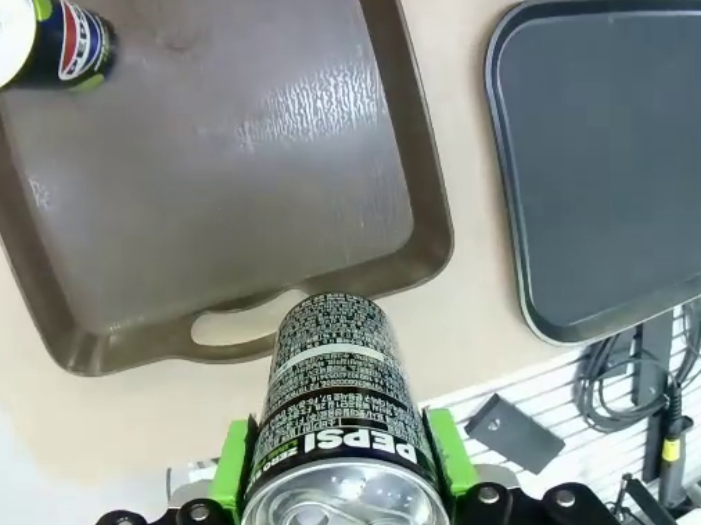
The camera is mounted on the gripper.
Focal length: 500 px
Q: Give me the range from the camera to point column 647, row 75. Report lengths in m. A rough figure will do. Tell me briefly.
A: That's 0.33 meters.
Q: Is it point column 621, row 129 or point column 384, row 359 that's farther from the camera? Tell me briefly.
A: That's point column 621, row 129.
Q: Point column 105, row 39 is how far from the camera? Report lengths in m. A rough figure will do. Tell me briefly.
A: The camera is 0.25 meters from point column 105, row 39.
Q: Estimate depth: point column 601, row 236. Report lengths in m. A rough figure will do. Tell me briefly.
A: It's 0.37 meters away.
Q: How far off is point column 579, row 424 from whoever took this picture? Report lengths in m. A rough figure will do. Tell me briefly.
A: About 0.62 meters from the camera.
